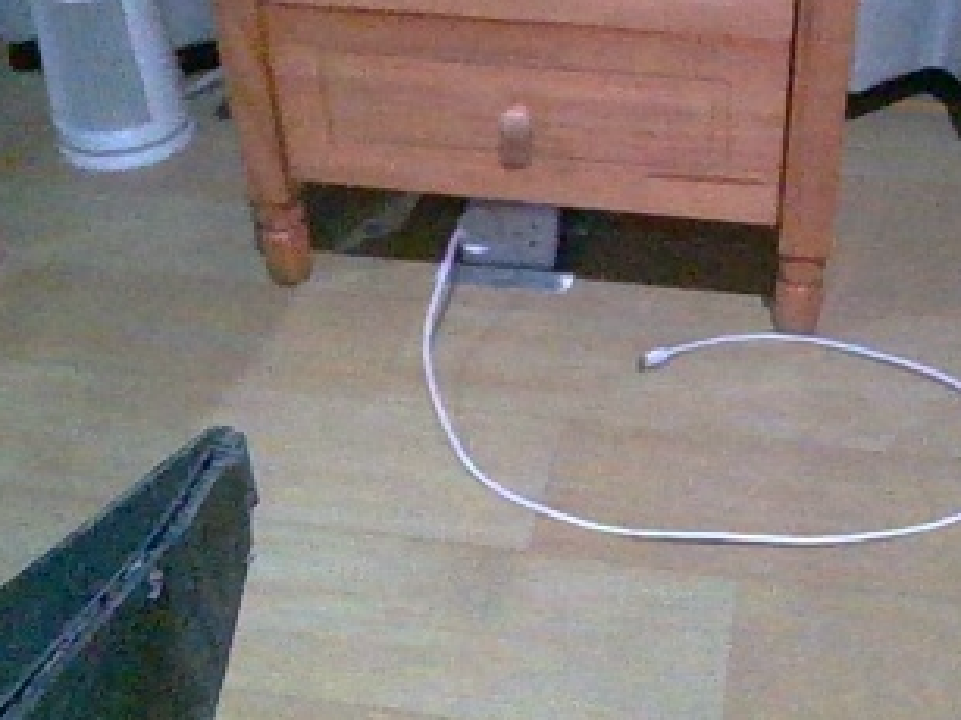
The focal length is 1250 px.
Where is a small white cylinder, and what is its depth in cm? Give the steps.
Pixel: (101, 32)
Edge pixels: (44, 72), (168, 41)
Span in the image = √((168 - 44)² + (72 - 41)²) = 128 px
True span ≈ 11.3 cm
Distance from the camera = focal length · true span / span in the image = 1250 · 11.3 / 128 = 110.4 cm
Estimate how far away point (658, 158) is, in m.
0.910
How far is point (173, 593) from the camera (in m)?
0.086
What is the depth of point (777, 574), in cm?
80.0
